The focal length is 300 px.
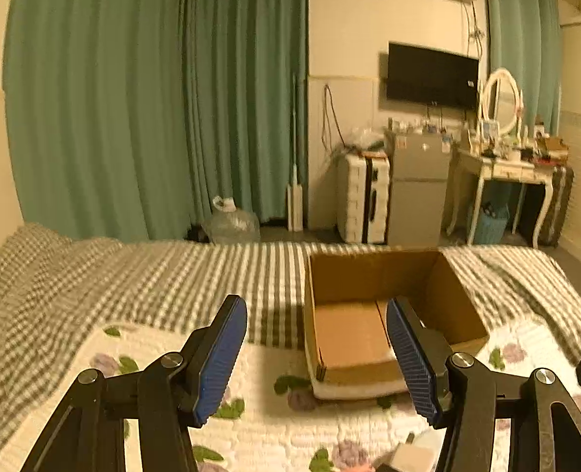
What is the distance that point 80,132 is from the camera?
1003 mm

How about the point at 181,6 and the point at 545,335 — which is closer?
the point at 545,335

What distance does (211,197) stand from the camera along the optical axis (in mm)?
2373

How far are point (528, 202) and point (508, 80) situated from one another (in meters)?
1.020

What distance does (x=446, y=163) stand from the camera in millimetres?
1742

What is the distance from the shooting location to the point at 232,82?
6.549 ft

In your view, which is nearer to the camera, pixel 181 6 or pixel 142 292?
pixel 142 292

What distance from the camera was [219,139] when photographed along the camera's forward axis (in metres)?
2.177

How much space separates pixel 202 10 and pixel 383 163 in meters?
1.770

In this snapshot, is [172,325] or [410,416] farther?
[172,325]

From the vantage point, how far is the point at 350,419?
0.324 meters

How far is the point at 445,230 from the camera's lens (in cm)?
220.5

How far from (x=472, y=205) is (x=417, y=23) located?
4.664 feet

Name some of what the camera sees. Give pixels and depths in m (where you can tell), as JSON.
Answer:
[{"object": "open cardboard box", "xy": [453, 306], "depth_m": 0.393}, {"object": "cluttered dressing table", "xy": [512, 169], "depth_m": 1.595}, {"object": "grey checked sheet", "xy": [130, 281], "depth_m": 0.512}, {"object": "water jug", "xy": [231, 223]}, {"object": "white suitcase", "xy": [360, 198], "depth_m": 1.826}, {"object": "small fridge", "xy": [417, 194], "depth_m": 1.823}]

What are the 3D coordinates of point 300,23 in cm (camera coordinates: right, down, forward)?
(4.1, -150.8, 176.3)

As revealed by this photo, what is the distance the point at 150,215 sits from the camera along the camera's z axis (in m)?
1.650

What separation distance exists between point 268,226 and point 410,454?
2.266 metres

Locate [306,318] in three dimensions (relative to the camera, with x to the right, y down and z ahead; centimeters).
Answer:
(2.0, 11.0, 39.1)
